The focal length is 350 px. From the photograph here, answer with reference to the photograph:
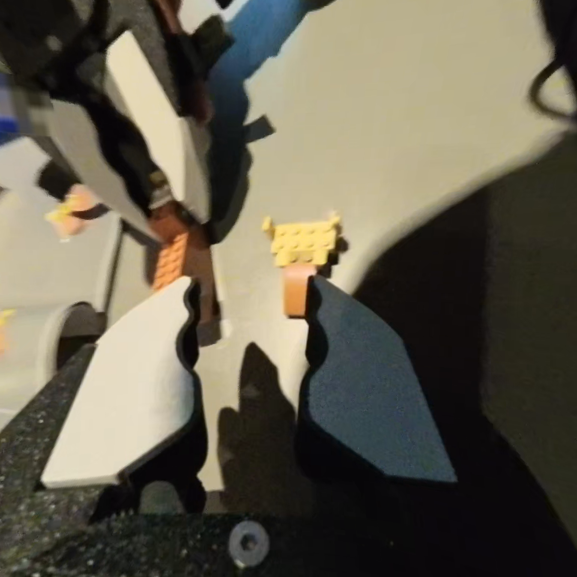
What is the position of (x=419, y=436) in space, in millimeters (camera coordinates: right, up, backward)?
(25, -30, -70)

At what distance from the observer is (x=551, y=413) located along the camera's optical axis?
0.140m

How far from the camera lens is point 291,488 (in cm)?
15.0

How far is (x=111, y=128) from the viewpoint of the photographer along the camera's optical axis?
19.0cm

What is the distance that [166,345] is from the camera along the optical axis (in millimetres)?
88

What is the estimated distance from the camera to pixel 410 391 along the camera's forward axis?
80mm

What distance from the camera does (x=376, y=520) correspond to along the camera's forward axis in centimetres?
6.4

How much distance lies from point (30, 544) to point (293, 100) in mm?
259

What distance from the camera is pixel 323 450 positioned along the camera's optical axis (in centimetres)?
6.8

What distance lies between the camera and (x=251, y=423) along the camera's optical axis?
6.50 inches

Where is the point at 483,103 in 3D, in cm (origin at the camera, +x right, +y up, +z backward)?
(10.0, 9.5, -20.1)

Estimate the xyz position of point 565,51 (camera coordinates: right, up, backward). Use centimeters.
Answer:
(13.6, 11.7, -19.7)

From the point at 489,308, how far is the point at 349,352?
99mm

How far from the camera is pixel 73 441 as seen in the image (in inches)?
2.40
